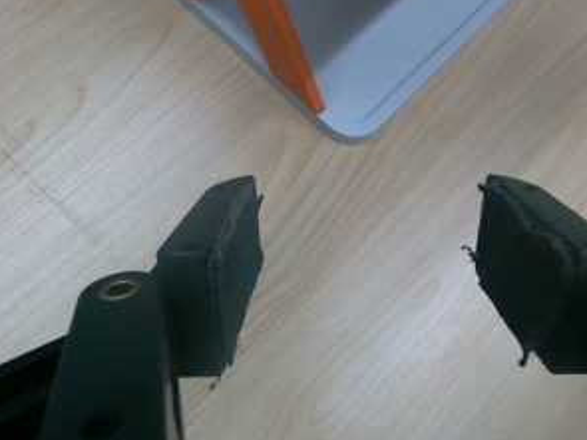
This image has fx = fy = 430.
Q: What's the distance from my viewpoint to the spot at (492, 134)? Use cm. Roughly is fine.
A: About 28 cm
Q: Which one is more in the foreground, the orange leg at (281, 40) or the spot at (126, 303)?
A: The spot at (126, 303)
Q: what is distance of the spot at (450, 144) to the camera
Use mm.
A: About 271 mm
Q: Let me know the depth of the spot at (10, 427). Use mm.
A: About 67 mm
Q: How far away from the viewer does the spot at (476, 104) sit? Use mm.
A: About 280 mm
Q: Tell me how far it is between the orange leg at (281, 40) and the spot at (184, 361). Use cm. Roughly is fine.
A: About 19 cm
